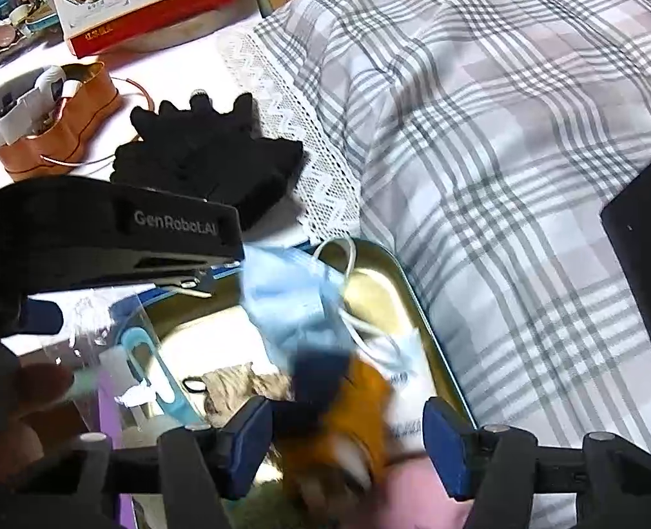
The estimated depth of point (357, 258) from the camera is 32.3 centimetres.
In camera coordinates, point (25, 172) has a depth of 48.4 centimetres.
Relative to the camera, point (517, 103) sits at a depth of 29.7 centimetres.
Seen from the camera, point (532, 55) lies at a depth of 32.9 centimetres.
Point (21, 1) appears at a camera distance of 181.5 centimetres.
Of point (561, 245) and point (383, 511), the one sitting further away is point (561, 245).
